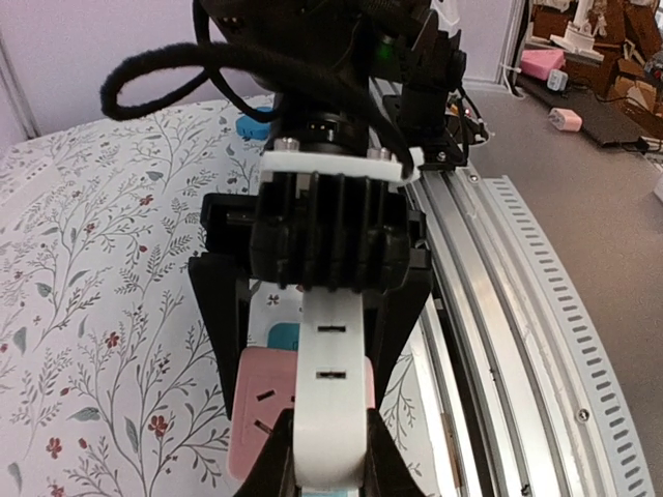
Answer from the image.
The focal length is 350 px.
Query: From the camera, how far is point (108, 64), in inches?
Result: about 20.7 in
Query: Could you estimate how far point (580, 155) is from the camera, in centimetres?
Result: about 43.6 cm
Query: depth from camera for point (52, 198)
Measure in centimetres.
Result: about 38.5 cm
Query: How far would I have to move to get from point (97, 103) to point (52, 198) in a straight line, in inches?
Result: about 12.1 in
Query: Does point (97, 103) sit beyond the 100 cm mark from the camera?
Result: no
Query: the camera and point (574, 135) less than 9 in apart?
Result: no
